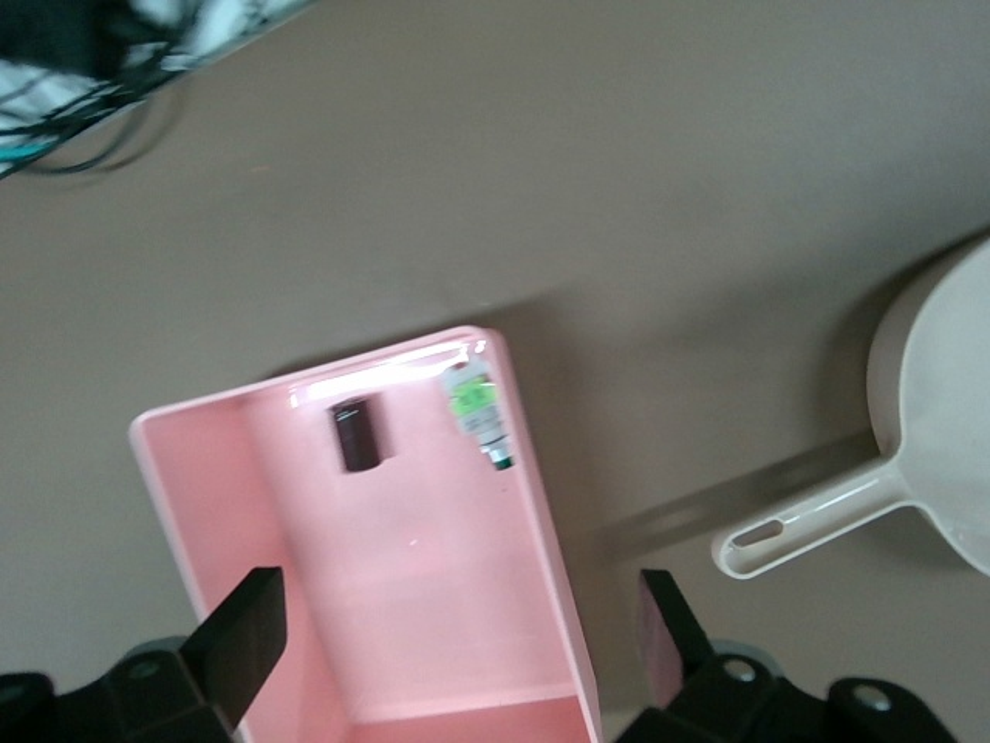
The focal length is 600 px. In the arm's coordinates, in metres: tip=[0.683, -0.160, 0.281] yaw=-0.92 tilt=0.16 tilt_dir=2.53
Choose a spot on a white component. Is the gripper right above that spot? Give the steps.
White component: at (478, 410)
Spot straight below the gripper: (545, 410)
Gap right in the image ≈ -0.044 m
Gap up in the image ≈ 0.005 m
Image right, in the arm's axes = (cos(yaw), sin(yaw)) = (cos(-0.92), sin(-0.92)) = (0.606, -0.796)
Image up, in the arm's axes = (-sin(yaw), cos(yaw)) = (0.796, 0.606)
Move = gap right * image right + gap up * image up = -0.044 * (0.606, -0.796) + 0.005 * (0.796, 0.606) = (-0.023, 0.038) m
Target = tip + move = (0.683, -0.160) + (-0.023, 0.038) = (0.660, -0.122) m
Distance to move = sqrt((-0.023)^2 + 0.038^2) = 0.044 m
Lined up (within 0.02 m)? 0.044 >= 0.02, so no
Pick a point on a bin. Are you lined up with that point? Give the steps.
Bin: at (215, 494)
Spot straight below the gripper: (545, 410)
Gap right in the image ≈ -0.237 m
Gap up in the image ≈ -0.055 m
Image right, in the arm's axes = (cos(yaw), sin(yaw)) = (cos(-0.92), sin(-0.92)) = (0.606, -0.796)
Image up, in the arm's axes = (-sin(yaw), cos(yaw)) = (0.796, 0.606)
Move = gap right * image right + gap up * image up = -0.237 * (0.606, -0.796) + (-0.055) * (0.796, 0.606) = (-0.187, 0.155) m
Target = tip + move = (0.683, -0.160) + (-0.187, 0.155) = (0.496, -0.005) m
Distance to move = sqrt((-0.187)^2 + 0.155^2) = 0.243 m
Lined up (within 0.02 m)? 0.243 >= 0.02, so no
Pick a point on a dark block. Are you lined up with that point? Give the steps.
Dark block: at (355, 435)
Spot straight below the gripper: (545, 410)
Gap right in the image ≈ -0.141 m
Gap up in the image ≈ -0.017 m
Image right, in the arm's axes = (cos(yaw), sin(yaw)) = (cos(-0.92), sin(-0.92)) = (0.606, -0.796)
Image up, in the arm's axes = (-sin(yaw), cos(yaw)) = (0.796, 0.606)
Move = gap right * image right + gap up * image up = -0.141 * (0.606, -0.796) + (-0.017) * (0.796, 0.606) = (-0.099, 0.102) m
Target = tip + move = (0.683, -0.160) + (-0.099, 0.102) = (0.584, -0.058) m
Distance to move = sqrt((-0.099)^2 + 0.102^2) = 0.142 m
Lined up (within 0.02 m)? 0.142 >= 0.02, so no
